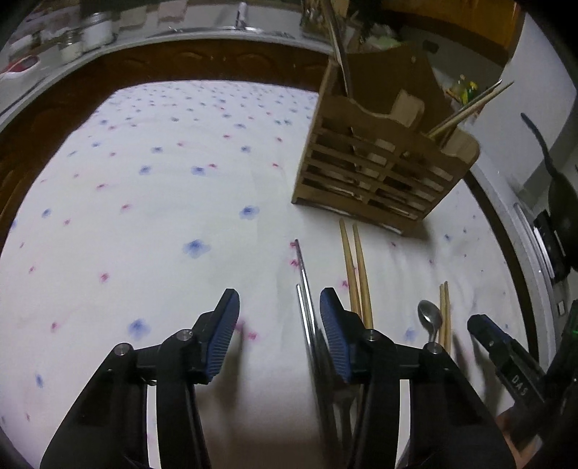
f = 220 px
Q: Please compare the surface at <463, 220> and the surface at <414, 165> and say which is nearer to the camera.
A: the surface at <414, 165>
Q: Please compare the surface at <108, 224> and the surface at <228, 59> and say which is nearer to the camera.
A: the surface at <108, 224>
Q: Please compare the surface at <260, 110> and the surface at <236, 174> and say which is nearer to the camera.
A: the surface at <236, 174>
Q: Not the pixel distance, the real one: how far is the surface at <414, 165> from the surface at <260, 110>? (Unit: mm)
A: 259 millimetres
